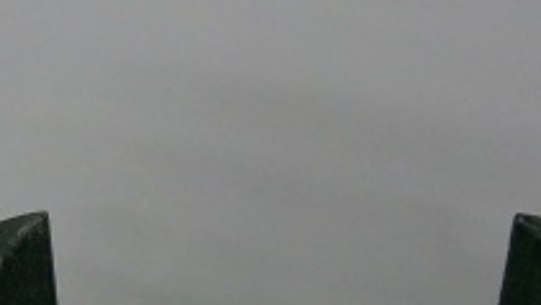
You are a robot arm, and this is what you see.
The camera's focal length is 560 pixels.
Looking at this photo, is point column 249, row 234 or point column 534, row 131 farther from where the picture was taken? It's point column 534, row 131.
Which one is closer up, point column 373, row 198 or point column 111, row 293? I'd say point column 111, row 293.
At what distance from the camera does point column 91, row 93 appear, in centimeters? Approximately 15.6cm.
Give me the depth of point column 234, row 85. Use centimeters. Around 16.2cm.
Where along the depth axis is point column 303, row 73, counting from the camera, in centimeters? 16.7cm from the camera.
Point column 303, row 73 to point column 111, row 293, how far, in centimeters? Best guess: 8.5cm.
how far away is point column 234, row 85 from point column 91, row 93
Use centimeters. 4.1cm or so.
